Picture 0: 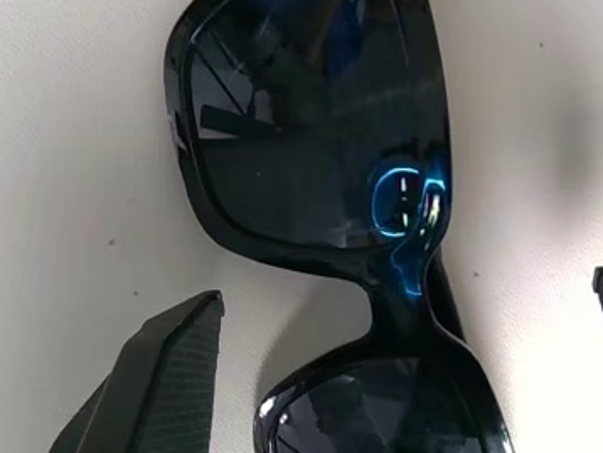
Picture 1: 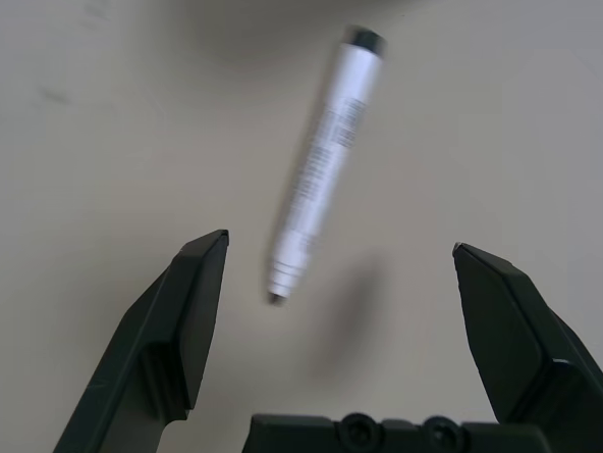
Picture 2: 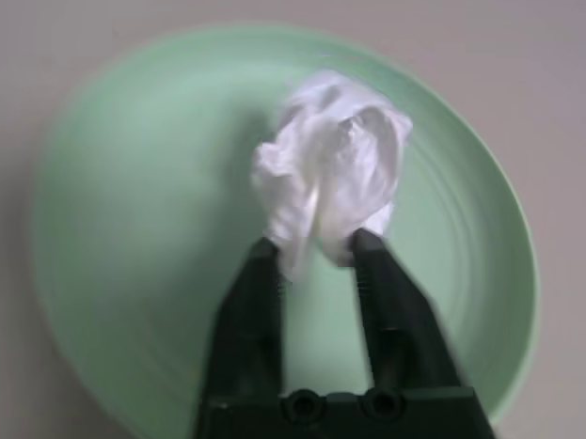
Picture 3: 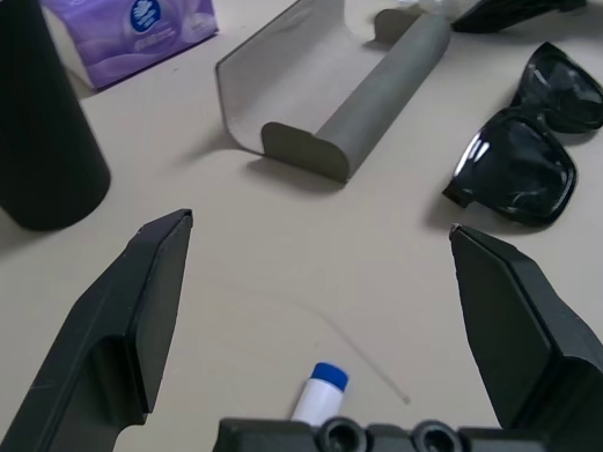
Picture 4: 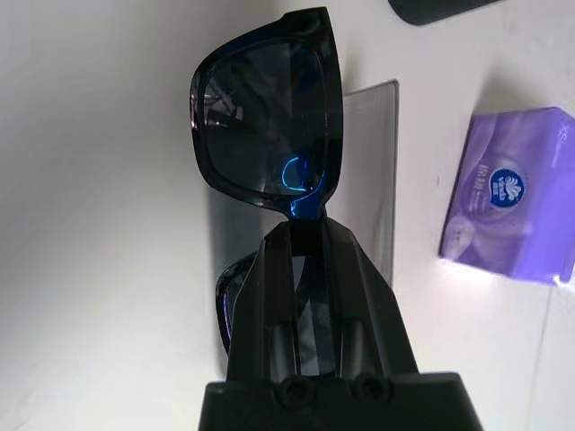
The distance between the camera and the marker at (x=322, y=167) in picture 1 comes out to 16.5cm.
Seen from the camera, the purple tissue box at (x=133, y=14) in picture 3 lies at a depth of 32.6cm.
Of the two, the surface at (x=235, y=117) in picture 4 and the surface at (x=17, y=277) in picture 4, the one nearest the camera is the surface at (x=235, y=117) in picture 4.
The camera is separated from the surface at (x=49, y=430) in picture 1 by 21.5cm.
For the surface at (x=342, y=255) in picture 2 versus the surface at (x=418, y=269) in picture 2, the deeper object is the surface at (x=418, y=269) in picture 2.
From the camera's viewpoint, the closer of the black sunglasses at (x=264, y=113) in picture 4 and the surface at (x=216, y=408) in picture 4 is the surface at (x=216, y=408) in picture 4.
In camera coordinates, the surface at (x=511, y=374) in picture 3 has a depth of 9.4cm.
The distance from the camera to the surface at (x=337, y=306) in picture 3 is 20.4cm.
